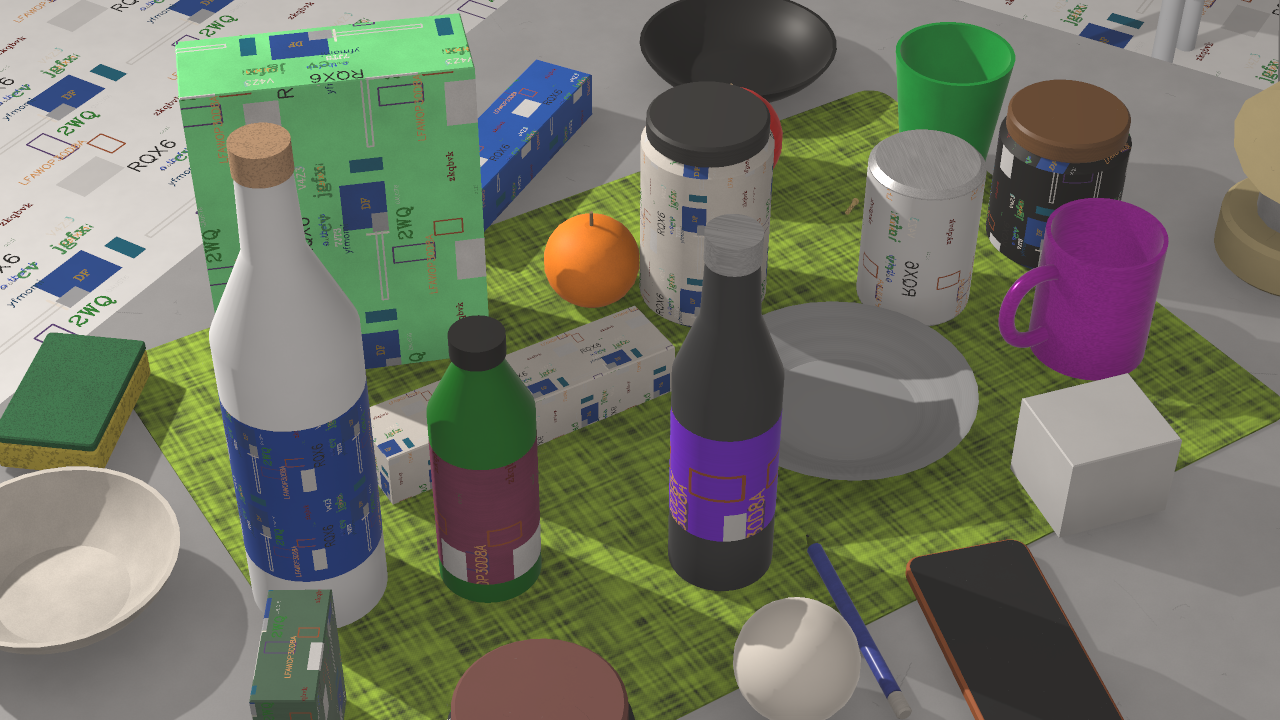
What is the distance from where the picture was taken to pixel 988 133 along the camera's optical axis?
55.55 inches

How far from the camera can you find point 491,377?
3.471 feet

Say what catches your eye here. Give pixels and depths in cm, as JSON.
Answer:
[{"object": "plate", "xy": [867, 391], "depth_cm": 127.5}, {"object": "box", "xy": [355, 165], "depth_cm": 119.3}]

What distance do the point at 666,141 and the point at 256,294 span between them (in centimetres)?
33.5

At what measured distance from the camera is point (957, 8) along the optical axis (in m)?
1.635

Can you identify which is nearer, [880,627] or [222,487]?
[880,627]

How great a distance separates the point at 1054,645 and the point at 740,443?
208 mm

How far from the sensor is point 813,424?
4.106ft

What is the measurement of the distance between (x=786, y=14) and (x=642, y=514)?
53.4 centimetres

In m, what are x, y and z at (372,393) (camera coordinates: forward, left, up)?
(1.277, 0.167, -0.021)

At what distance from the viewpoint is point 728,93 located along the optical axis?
1279mm

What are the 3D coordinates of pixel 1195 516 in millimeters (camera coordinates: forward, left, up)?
(1201, -327, -92)

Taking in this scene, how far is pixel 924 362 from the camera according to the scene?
1283 mm

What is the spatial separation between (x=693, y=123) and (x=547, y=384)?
184mm

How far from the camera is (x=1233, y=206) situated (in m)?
1.376

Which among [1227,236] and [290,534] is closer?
[290,534]

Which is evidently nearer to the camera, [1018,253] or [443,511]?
[443,511]

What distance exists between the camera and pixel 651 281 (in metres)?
1.317
